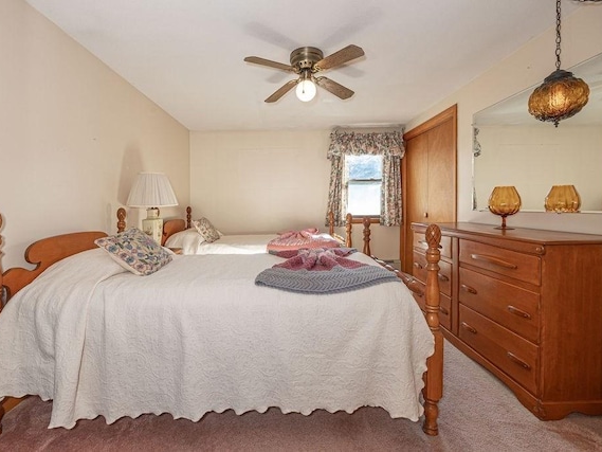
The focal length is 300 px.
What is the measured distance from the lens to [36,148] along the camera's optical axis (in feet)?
6.12

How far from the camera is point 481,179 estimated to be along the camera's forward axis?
2.99m

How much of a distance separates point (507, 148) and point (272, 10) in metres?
2.26

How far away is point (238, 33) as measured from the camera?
2166mm

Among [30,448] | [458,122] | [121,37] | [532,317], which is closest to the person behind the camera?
[30,448]

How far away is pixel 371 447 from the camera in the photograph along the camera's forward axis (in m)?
1.50

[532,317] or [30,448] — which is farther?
[532,317]

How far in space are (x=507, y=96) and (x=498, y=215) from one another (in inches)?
41.2

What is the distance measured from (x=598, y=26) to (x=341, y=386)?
265 centimetres

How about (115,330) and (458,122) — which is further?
(458,122)

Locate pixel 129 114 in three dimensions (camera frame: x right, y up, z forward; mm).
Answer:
(-1744, 1127, 2966)

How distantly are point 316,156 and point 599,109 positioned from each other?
3404 mm

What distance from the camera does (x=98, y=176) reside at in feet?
8.14

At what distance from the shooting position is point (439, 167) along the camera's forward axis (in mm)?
3860

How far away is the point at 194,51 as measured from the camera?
7.86 ft

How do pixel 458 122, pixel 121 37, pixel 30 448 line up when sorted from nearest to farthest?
pixel 30 448 < pixel 121 37 < pixel 458 122

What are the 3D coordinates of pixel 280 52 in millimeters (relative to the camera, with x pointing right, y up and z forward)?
(-170, 1429, 2457)

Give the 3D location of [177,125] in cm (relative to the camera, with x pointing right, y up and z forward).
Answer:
(-181, 147, 429)

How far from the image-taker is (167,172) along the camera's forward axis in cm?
392

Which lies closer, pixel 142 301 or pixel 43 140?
pixel 142 301

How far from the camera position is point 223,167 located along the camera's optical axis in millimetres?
4849

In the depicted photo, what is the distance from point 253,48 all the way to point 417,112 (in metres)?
2.69

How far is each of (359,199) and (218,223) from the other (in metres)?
2.37
